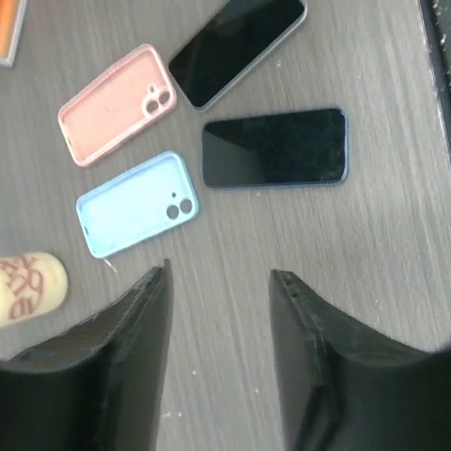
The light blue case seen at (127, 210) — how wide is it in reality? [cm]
8.0
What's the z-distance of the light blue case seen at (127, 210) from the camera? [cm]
46.8
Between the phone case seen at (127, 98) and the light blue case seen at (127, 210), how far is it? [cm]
12.8
